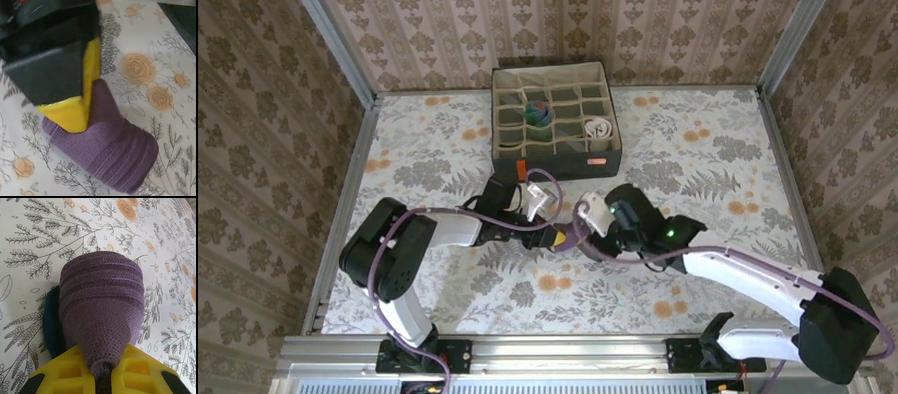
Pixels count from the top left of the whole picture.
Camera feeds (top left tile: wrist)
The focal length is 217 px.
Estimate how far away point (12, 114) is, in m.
0.209
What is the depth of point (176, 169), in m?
0.222
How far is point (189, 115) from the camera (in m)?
0.241
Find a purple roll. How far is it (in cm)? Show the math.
Pixel: (114, 149)
Edge pixels: (78, 164), (128, 121)
Size in pixels = √((128 − 78)² + (164 − 121)²) = 66 px
Actual size ≈ 5.2 cm
Distance from the camera = focal length × actual size / size in pixels = 217 × 5.2 / 66 = 17.1 cm
